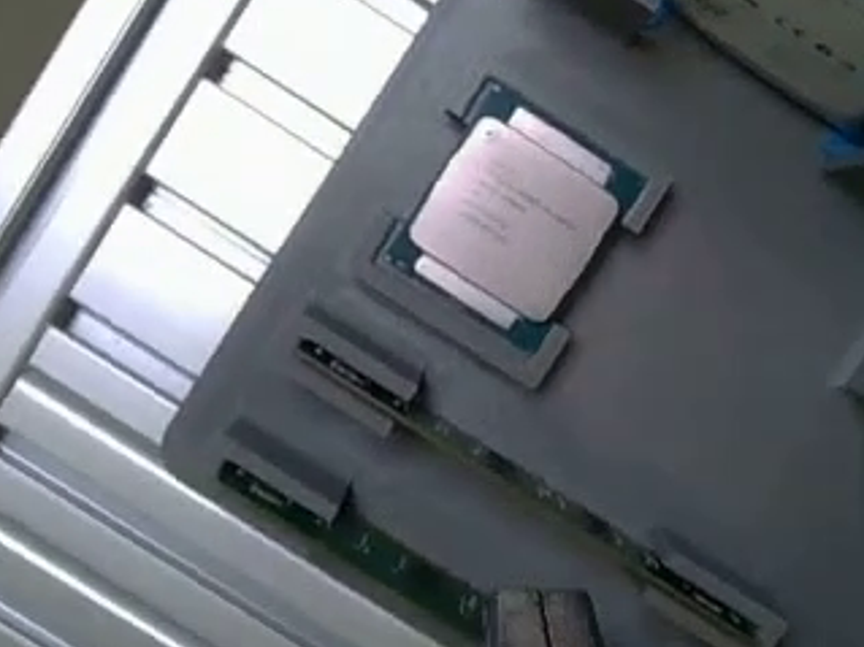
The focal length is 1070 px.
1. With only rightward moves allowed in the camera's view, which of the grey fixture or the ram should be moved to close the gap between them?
the ram
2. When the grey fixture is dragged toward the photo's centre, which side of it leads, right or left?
left
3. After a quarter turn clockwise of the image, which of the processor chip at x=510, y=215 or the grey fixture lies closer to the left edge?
the grey fixture
